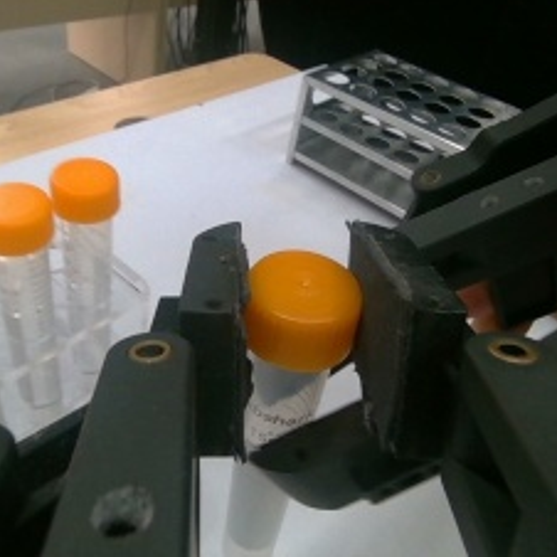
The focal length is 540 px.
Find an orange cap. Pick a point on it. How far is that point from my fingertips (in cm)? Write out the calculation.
Where the fingertips would meet: at (288, 271), depth ~ 11.2 cm
Orange cap: at (304, 304), depth ~ 9.6 cm
Forward = object depth - fingertip depth = 9.6 - 11.2 = -1.6 cm
Right of the fingertips ~ 0.1 cm
Down from the fingertips ~ 0.6 cm
Total distance = sqrt(forward**2 + right**2 + down**2) = sqrt((-1.6)**2 + 0.1**2 + 0.6**2) = 1.7 cm
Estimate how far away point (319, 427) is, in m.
0.108
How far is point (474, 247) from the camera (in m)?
0.124
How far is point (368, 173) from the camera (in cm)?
39.8
